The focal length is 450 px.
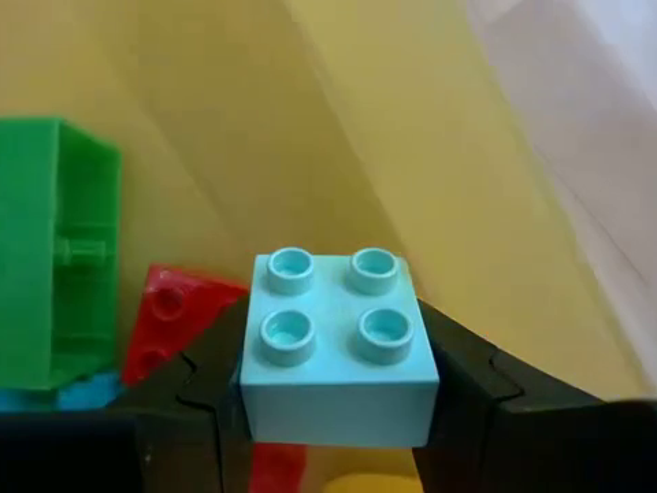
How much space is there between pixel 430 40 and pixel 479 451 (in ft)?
0.395

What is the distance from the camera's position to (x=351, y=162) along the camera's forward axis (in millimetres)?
139

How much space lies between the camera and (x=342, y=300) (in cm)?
8.7

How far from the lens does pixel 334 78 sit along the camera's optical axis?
13.9cm

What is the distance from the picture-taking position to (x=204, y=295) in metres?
0.111

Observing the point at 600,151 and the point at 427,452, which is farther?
the point at 600,151

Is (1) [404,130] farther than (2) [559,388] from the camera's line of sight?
Yes

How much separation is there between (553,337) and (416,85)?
8.9 cm

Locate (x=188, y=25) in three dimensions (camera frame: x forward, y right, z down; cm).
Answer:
(13.5, -4.4, -6.9)

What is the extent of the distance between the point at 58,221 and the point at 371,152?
9.0 cm

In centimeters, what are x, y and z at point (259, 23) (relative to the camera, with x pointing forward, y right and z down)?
(13.8, -2.2, -7.0)

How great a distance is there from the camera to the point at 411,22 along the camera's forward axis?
0.468ft

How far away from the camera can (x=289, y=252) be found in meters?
0.091

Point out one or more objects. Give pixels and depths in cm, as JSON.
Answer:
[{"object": "light-blue four-stud brick", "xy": [336, 341], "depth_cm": 7.9}]

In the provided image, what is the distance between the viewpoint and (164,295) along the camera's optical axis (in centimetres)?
11.1

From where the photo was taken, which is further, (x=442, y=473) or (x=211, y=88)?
(x=211, y=88)

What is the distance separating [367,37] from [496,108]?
0.046 m

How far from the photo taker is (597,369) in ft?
0.475
